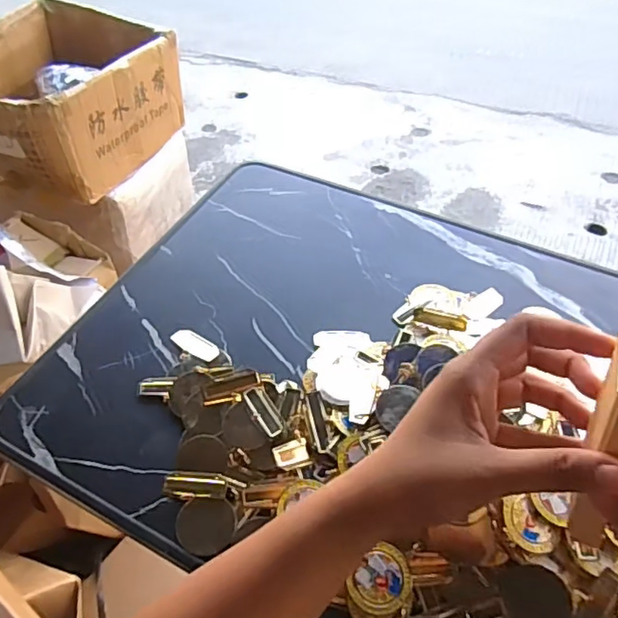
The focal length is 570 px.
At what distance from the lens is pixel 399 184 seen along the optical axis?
1882 mm

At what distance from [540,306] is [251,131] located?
1792 mm

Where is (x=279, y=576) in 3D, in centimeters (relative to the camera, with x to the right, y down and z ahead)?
(-1.5, 13.4, 29.1)

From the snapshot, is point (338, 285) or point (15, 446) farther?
point (338, 285)

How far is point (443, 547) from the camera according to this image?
1.144ft

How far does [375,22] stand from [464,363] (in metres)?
2.54

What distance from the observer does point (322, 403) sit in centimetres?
40.8

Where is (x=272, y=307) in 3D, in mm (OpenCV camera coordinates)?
(-32, -2, 492)

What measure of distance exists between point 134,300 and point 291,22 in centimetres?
248.9

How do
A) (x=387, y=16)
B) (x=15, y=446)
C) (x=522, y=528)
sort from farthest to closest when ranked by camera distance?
(x=387, y=16) → (x=15, y=446) → (x=522, y=528)

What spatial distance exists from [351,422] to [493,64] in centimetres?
234.6

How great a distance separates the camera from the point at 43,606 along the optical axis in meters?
0.62

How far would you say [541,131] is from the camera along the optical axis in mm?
2053

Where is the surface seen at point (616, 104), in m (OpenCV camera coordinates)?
(1.114, -0.747, 2.150)

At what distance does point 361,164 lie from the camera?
1966 mm

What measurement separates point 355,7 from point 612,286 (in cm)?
239.2

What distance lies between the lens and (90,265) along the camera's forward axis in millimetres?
929

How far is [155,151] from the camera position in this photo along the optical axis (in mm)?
1191

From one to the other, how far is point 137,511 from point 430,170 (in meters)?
1.75

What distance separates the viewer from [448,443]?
0.920 ft

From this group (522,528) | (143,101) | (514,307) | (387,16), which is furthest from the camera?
(387,16)

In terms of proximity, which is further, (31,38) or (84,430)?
(31,38)
